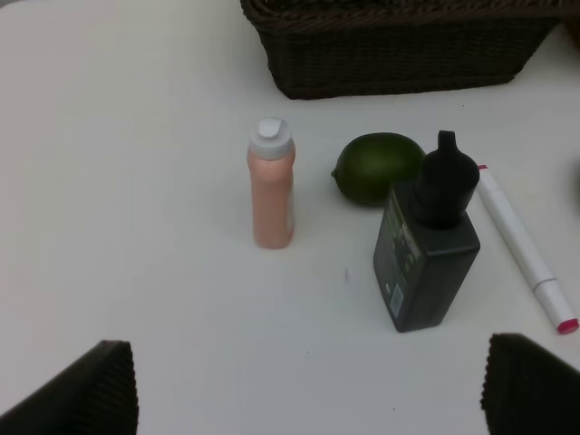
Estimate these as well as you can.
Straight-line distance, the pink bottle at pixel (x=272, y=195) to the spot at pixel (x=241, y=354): 4 in.
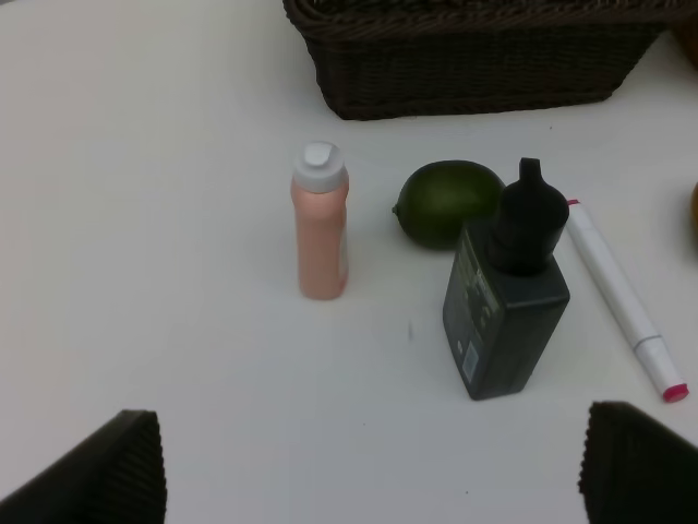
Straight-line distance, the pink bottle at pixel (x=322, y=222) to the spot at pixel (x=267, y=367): 4 in.
